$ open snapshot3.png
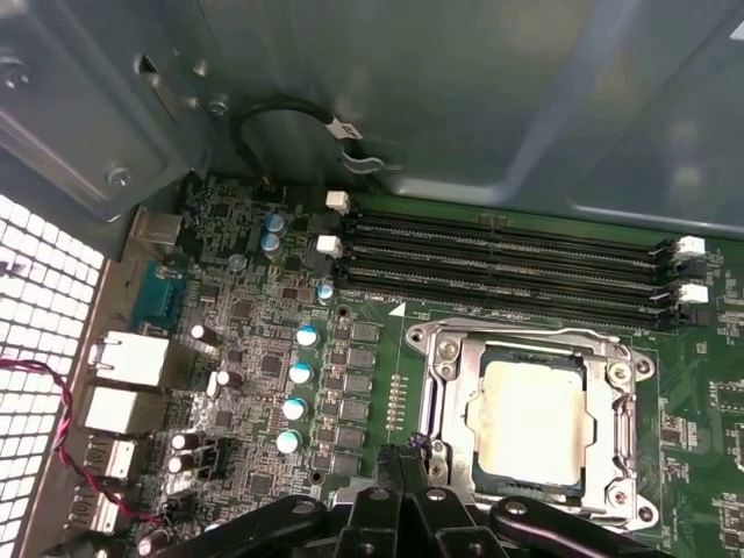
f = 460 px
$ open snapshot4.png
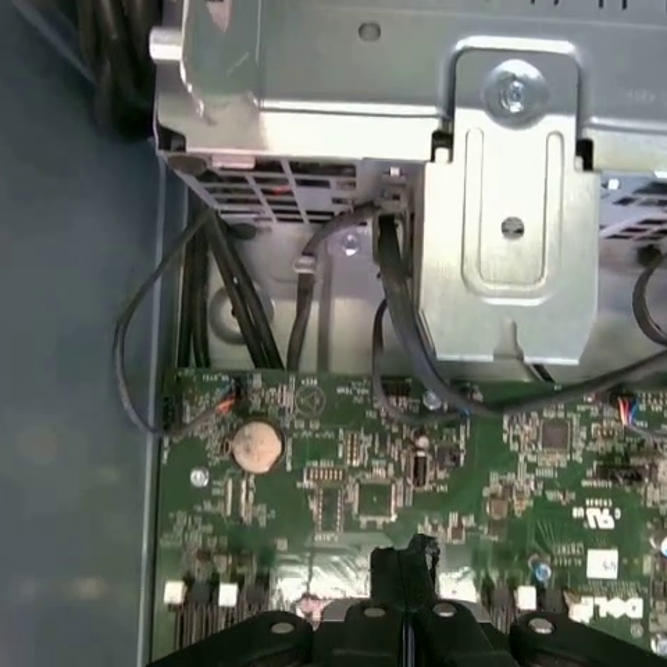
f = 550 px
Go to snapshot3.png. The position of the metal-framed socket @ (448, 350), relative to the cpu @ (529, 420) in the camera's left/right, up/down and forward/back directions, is 3.0 cm left, 2.6 cm up and 1.1 cm forward.
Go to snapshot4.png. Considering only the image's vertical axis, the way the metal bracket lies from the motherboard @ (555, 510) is up.
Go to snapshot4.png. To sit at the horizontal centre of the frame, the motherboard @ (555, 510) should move left.
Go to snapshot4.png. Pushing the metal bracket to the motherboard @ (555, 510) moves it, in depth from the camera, farther
